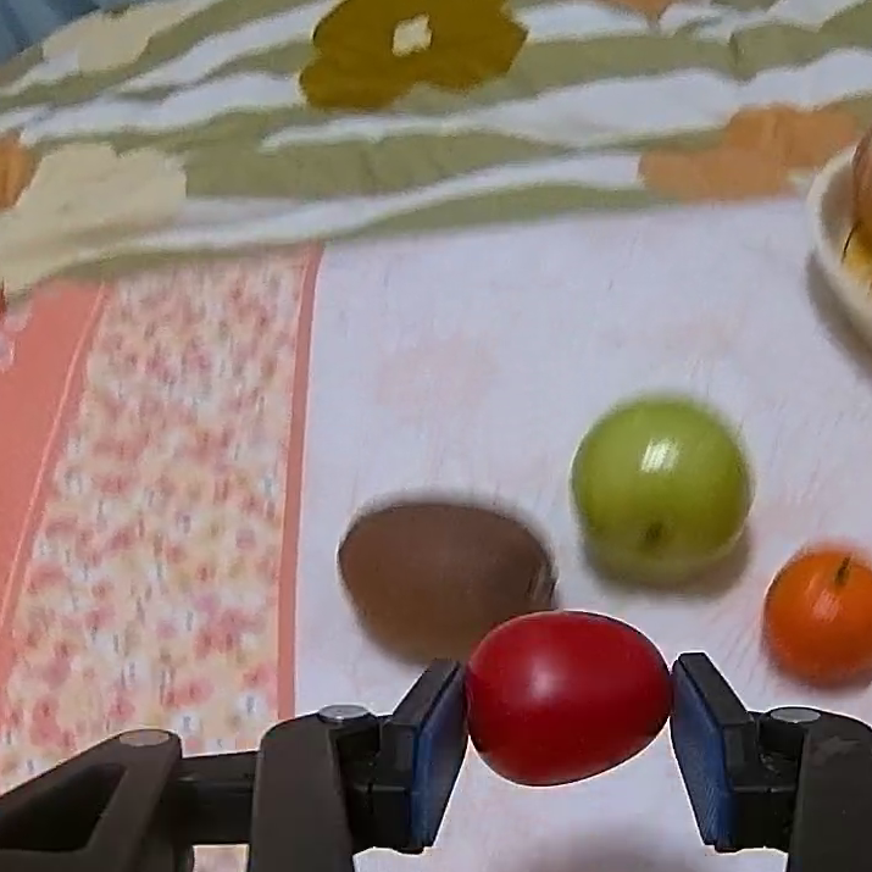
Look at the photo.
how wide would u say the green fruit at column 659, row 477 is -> 5.1 centimetres
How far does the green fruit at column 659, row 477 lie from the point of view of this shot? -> 25.5 centimetres
